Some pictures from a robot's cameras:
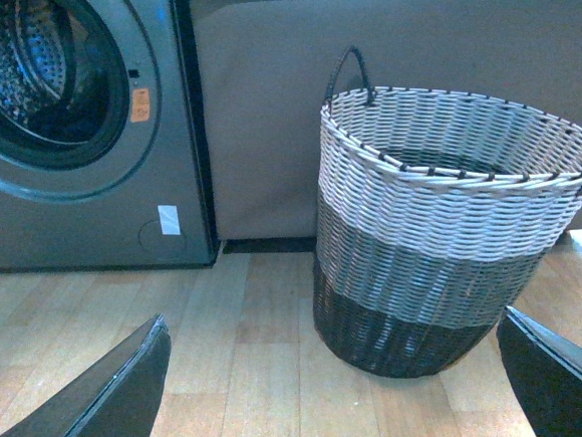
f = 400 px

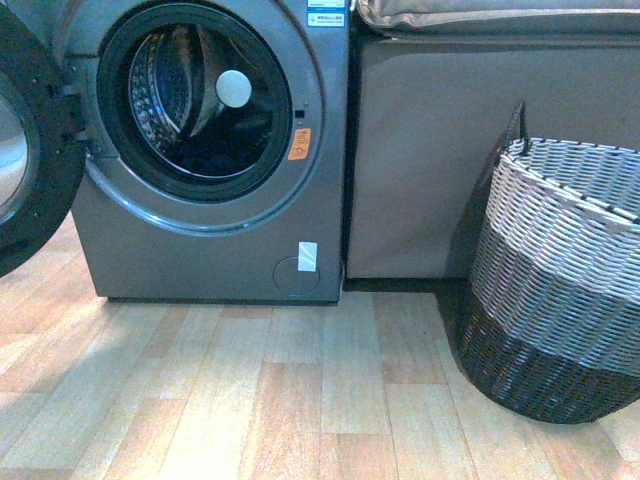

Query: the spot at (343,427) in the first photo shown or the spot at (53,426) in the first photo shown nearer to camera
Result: The spot at (53,426) in the first photo shown.
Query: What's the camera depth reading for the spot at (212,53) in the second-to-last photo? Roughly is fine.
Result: Its depth is about 75 centimeters.
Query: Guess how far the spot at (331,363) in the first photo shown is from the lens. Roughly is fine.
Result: That's 76 centimeters.
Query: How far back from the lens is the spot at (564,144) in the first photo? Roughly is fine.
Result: It's 65 centimeters away.
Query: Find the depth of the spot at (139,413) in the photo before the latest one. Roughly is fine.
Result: Roughly 8 centimeters from the viewpoint.
